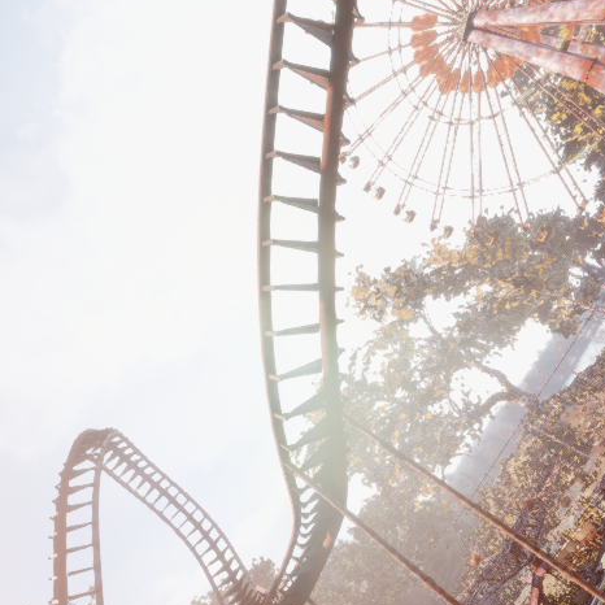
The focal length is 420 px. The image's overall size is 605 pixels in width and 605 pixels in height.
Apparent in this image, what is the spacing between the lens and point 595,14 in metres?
36.6

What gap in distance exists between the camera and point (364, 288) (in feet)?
223

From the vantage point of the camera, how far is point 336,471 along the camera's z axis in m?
10.6

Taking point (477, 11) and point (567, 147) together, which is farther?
point (567, 147)

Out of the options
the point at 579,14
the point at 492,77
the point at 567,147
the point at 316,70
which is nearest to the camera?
the point at 316,70

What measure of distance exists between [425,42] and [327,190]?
47277 mm

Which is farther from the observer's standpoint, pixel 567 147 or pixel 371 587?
pixel 371 587

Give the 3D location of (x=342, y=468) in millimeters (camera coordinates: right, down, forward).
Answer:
(992, 4306, 10446)

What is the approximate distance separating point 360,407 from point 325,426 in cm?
3945

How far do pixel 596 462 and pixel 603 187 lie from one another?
3987cm

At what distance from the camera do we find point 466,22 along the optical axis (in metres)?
42.9

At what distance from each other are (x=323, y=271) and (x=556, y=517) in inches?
1525

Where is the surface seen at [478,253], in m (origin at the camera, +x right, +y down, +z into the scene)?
(31.19, -8.18, 78.68)

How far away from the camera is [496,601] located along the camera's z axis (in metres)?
36.1

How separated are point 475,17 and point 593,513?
4253 cm

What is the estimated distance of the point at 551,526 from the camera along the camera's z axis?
35.1 metres

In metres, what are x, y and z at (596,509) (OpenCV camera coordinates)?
(15.49, 11.10, 22.37)

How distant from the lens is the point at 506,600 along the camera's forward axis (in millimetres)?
33183

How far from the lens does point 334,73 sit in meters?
9.32

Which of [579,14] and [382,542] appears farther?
[579,14]

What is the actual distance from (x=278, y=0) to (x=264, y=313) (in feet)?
21.3

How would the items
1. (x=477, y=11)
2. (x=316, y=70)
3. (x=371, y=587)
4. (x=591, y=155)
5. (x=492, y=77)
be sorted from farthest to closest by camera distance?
(x=371, y=587) > (x=591, y=155) > (x=492, y=77) > (x=477, y=11) > (x=316, y=70)

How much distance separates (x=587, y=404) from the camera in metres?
43.8
